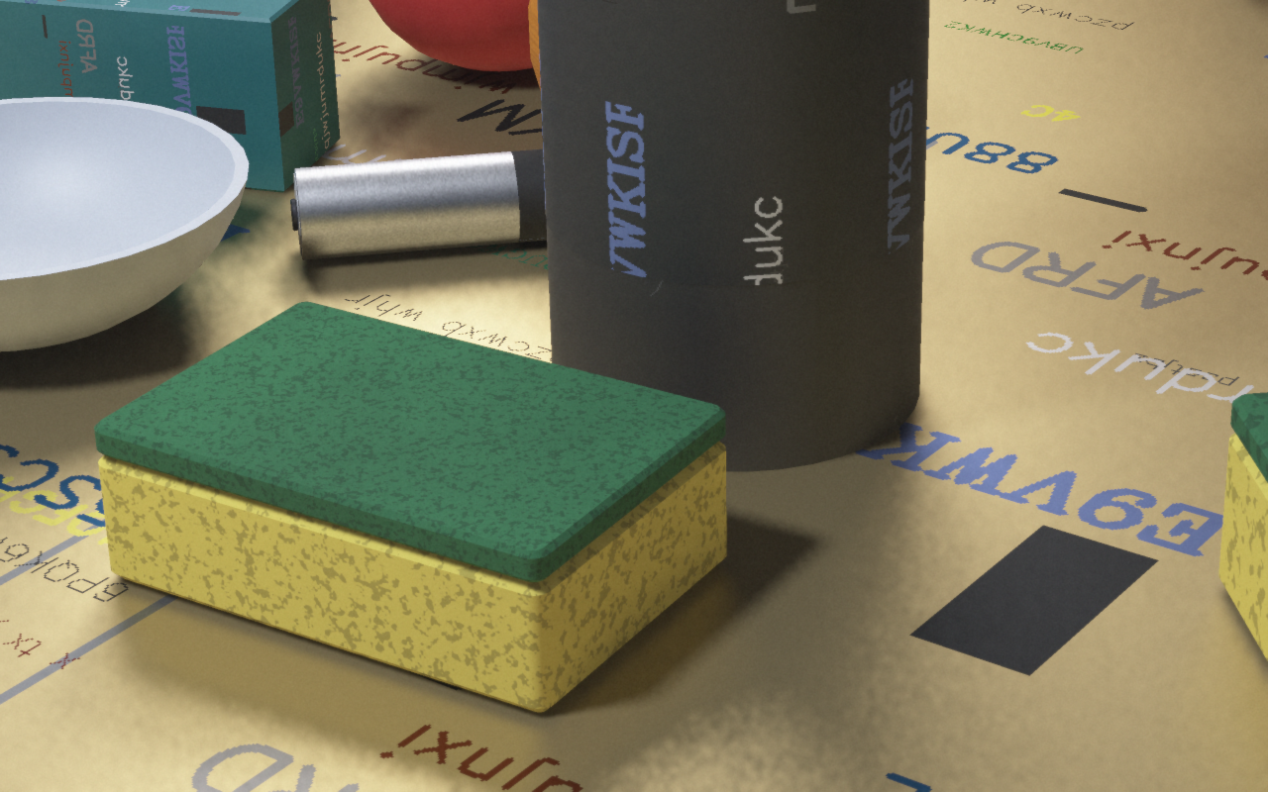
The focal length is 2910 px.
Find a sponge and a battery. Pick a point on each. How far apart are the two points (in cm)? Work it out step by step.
Sponge: pixel (417, 499), depth: about 49.5 cm
Battery: pixel (419, 204), depth: about 65.7 cm
Difference across the image: about 6.2 cm
Depth difference = 65.7 - 49.5 = 16.2 cm
Straight-line distance = sqrt(difference across the image^2 + depth difference^2) = sqrt(6.2^2 + 16.2^2) = 17.3 cm
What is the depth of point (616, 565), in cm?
50.0
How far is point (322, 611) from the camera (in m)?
0.51
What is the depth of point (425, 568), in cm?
49.1
